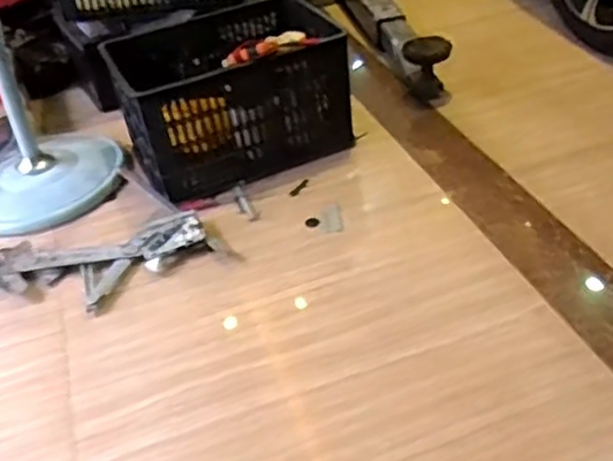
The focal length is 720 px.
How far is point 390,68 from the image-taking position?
2078mm

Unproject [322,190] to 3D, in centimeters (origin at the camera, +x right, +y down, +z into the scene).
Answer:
(3.5, -8.8, 158.9)

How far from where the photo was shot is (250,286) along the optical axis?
137.1 cm

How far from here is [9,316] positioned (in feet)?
4.532

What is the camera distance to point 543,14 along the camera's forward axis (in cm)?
220.9

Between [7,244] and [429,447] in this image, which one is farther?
[7,244]

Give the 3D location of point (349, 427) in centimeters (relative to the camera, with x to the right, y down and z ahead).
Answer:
(6.6, 30.0, 109.7)

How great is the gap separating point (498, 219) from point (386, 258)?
247 millimetres

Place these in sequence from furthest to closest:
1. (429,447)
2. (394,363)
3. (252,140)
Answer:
1. (252,140)
2. (394,363)
3. (429,447)

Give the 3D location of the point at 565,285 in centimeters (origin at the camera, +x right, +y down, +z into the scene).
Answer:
(45.8, 9.7, 125.5)

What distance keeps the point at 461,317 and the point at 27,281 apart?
2.778ft

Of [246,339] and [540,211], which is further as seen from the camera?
[540,211]

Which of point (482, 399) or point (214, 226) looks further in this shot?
point (214, 226)

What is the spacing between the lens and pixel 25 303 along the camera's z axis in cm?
140.4

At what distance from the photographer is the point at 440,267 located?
1.373 meters

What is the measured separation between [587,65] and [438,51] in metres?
0.533

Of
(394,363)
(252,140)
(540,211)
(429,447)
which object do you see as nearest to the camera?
(429,447)

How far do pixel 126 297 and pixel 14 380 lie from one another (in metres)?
0.237

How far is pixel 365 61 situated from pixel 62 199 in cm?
99.8

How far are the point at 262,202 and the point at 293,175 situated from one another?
0.387 feet

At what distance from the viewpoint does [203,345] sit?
122.1cm

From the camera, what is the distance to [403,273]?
1.365 meters

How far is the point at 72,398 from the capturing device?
1.209 m
